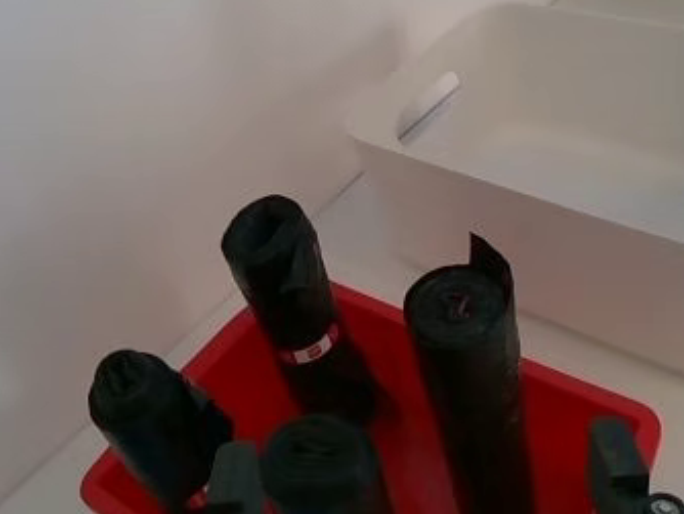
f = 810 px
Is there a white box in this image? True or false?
true
